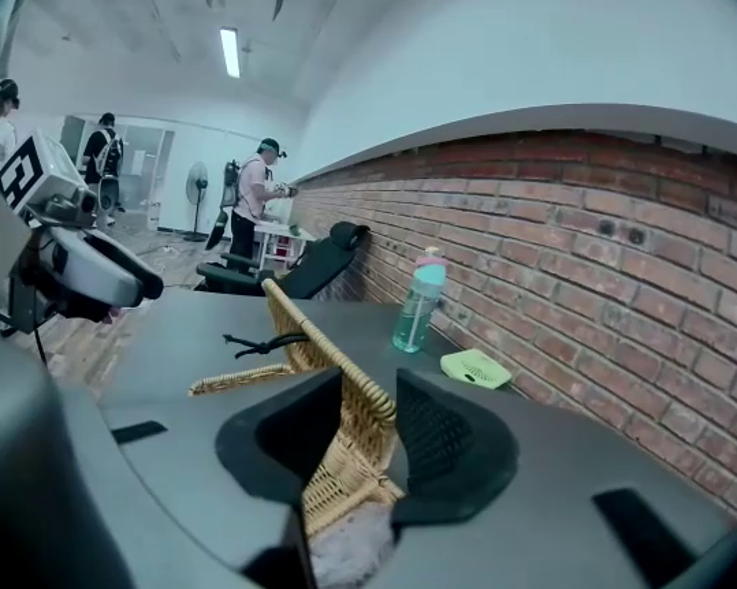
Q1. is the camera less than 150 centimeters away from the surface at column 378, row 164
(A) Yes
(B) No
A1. (A) Yes

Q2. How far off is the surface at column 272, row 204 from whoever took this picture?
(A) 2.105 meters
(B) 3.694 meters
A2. (B) 3.694 meters

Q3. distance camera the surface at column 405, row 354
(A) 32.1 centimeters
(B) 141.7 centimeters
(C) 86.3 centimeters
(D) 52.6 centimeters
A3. (D) 52.6 centimeters

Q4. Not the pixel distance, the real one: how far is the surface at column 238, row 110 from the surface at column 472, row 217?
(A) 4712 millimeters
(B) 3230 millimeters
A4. (A) 4712 millimeters

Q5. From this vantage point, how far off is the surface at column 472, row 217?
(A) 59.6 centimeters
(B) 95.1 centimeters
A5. (A) 59.6 centimeters

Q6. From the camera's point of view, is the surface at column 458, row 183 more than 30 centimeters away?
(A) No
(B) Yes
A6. (B) Yes

